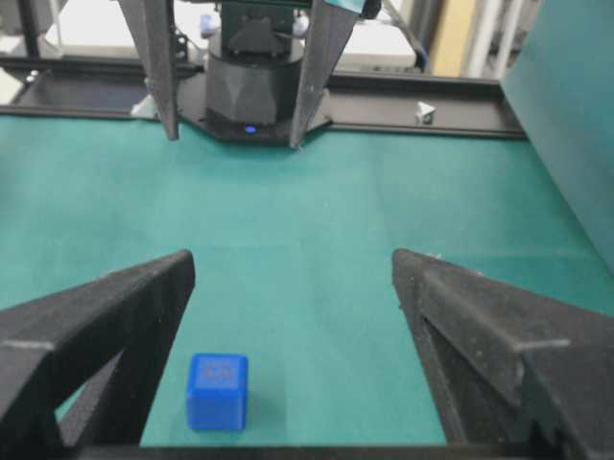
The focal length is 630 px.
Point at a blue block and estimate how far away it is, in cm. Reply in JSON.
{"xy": [218, 376], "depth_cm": 41.1}
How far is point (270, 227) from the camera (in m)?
0.613
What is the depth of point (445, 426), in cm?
12.4
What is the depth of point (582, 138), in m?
0.677
